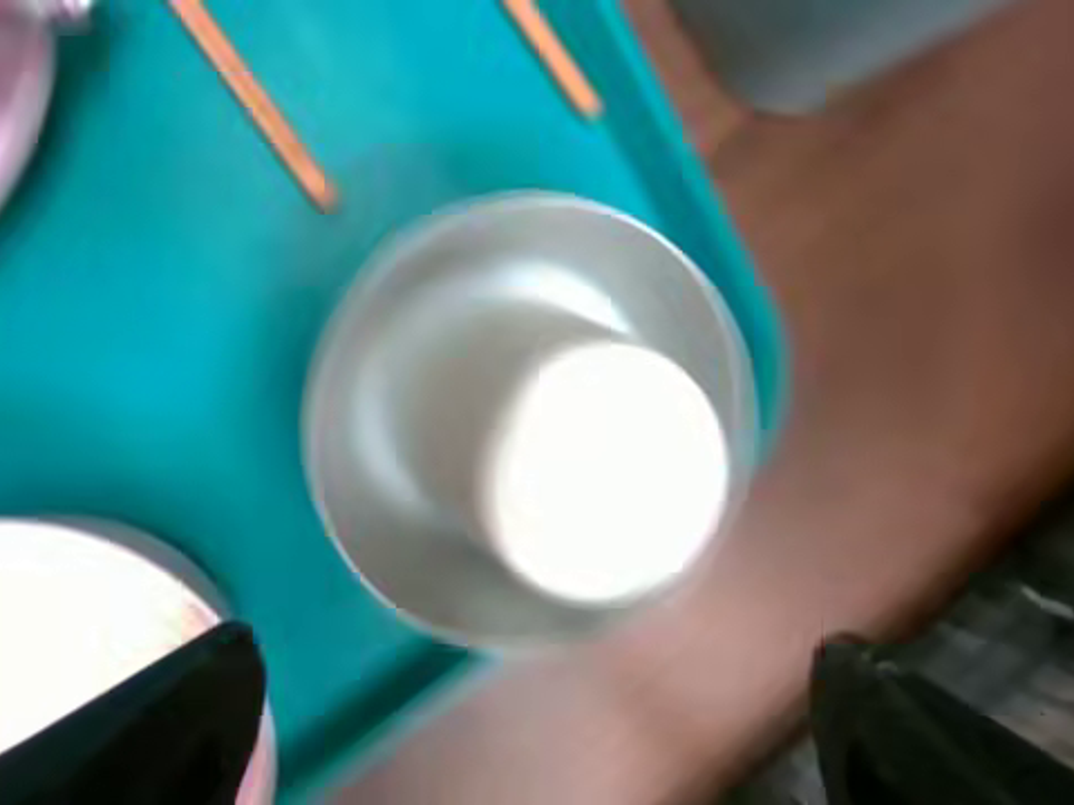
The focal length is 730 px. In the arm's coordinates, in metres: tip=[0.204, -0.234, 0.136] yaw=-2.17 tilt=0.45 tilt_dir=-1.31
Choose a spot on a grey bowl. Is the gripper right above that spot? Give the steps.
Grey bowl: pixel (406, 403)
Spot straight below the gripper: (414, 475)
Offset right in the picture ≈ -0.001 m
Offset up in the picture ≈ 0.020 m
Picture right, in the arm's axes = (cos(yaw), sin(yaw)) = (cos(-2.17), sin(-2.17)) = (-0.564, -0.826)
Picture up, in the arm's axes = (-sin(yaw), cos(yaw)) = (0.826, -0.564)
Move = offset right · picture right + offset up · picture up = -0.001 · (-0.564, -0.826) + 0.020 · (0.826, -0.564) = (0.017, -0.010) m
New position = tip + move = (0.204, -0.234) + (0.017, -0.010) = (0.221, -0.244) m
Length of the move = √(0.017² + (-0.010)²) = 0.01972 m
Lined up (within 0.02 m)? 0.01972 < 0.02, so yes
